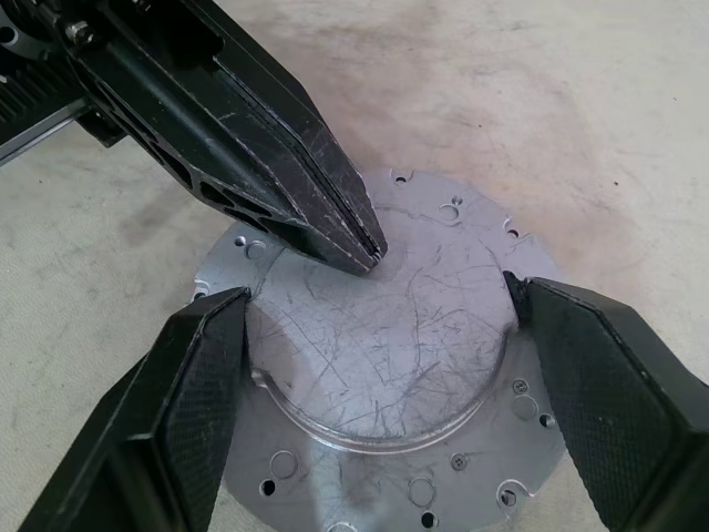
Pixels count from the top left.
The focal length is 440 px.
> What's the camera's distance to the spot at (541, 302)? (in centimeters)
9 centimeters.
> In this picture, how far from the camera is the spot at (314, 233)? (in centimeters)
9 centimeters.
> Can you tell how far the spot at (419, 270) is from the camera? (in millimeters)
103 millimeters.
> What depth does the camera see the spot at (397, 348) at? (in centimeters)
9 centimeters.
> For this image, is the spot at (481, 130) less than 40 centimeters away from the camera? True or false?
True.
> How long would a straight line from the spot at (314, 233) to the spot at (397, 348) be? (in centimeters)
3 centimeters.
